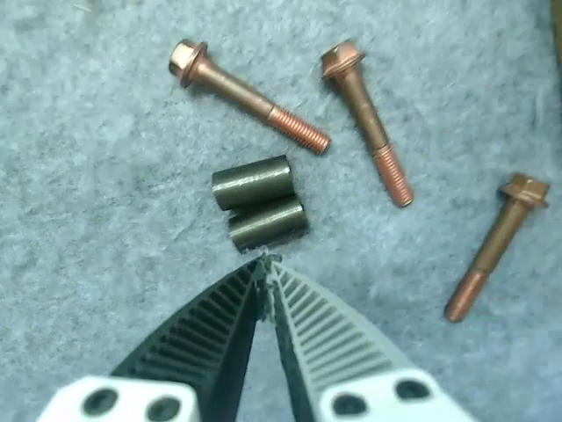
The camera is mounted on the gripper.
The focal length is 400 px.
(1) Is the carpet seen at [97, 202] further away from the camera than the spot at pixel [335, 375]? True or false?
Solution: True
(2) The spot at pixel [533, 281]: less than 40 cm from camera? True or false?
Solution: True
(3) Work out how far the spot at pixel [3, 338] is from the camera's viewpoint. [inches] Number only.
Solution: 8.2
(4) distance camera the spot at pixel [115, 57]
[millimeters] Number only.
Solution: 175
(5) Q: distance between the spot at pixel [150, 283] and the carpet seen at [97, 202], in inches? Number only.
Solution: 1.8
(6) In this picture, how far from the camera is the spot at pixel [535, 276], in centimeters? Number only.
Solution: 19.1
